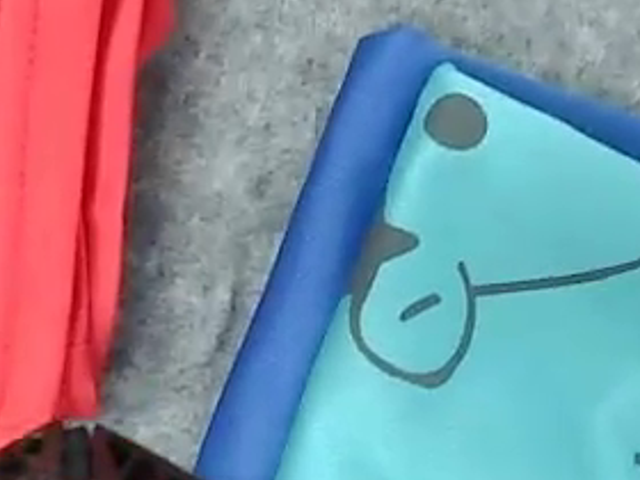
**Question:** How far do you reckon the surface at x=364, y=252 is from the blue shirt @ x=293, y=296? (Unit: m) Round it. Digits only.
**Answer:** 0.02

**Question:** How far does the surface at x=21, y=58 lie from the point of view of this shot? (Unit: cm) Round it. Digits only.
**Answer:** 17

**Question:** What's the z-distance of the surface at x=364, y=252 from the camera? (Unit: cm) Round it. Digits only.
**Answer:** 19

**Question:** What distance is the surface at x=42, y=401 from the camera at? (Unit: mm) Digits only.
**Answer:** 181

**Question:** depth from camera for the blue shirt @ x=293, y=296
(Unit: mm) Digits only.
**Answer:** 205

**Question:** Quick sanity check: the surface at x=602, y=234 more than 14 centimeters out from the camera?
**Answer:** yes

